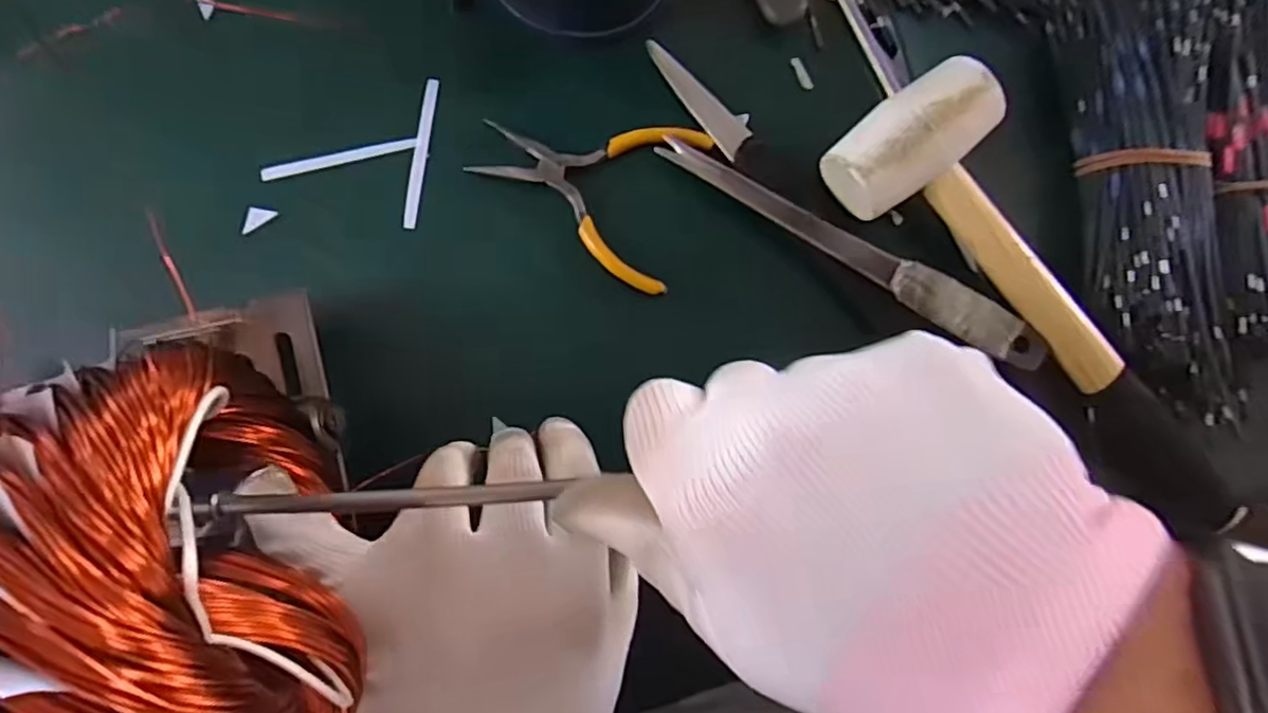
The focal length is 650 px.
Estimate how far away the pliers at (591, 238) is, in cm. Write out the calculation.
Edge pixels: (483, 121), (666, 290)
Real size parallel to the image plane ≈ 12.7 cm
Size in pixels = √((666 − 483)² + (290 − 121)²) = 249 px
Distance = focal length × real size / size in pixels = 650 × 12.7 / 249 = 33.2 cm
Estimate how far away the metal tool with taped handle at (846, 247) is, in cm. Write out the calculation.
Edge pixels: (665, 141), (1045, 358)
Real size parallel to the image plane ≈ 21.6 cm
Size in pixels = √((1045 − 665)² + (358 − 141)²) = 438 px
Distance = focal length × real size / size in pixels = 650 × 21.6 / 438 = 32.1 cm
